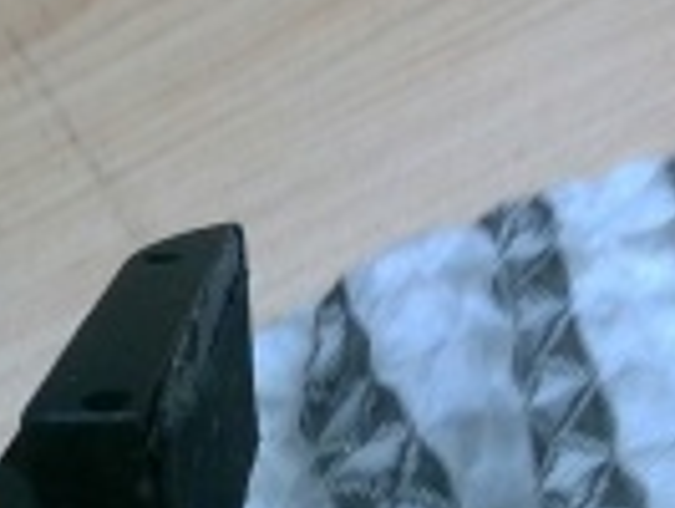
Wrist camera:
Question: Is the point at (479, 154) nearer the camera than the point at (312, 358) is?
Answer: No.

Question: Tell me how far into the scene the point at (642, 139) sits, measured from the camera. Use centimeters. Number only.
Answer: 20.4

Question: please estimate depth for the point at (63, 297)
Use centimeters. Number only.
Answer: 19.5

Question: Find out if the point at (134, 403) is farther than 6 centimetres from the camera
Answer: Yes.

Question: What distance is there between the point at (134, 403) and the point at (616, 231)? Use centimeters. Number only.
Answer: 9.2

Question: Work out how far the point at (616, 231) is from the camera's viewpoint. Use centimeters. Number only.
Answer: 15.2

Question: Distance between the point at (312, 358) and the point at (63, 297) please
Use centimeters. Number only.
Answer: 7.2

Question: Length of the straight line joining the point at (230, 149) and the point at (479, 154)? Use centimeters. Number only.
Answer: 4.6

